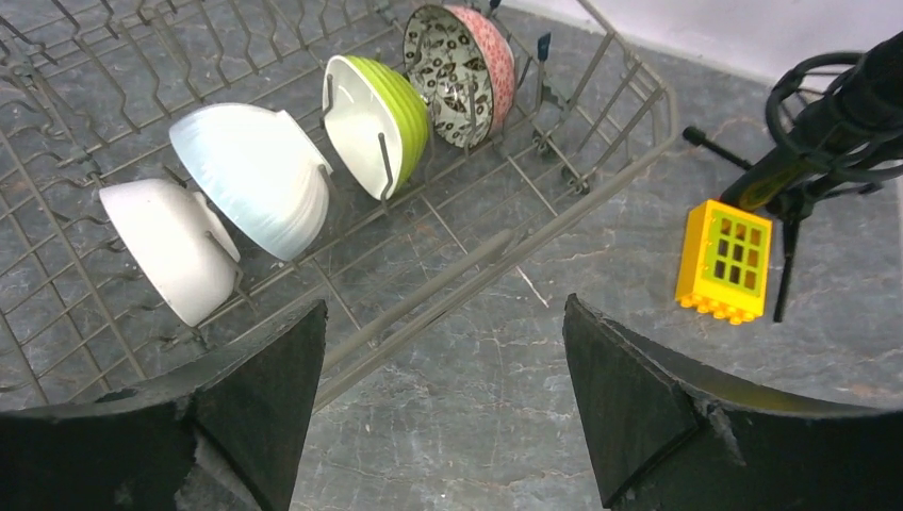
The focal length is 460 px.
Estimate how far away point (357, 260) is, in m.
0.412
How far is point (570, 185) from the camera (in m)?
0.450
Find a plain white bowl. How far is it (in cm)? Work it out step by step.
Location: (161, 215)
Endpoints: (138, 181), (220, 304)
Span in the image = √((220 - 138)² + (304 - 181)²) = 148 px
True span ≈ 9.5 cm
Depth = focal length · true span / span in the image = 460 · 9.5 / 148 = 29.5 cm
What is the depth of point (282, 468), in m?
0.110
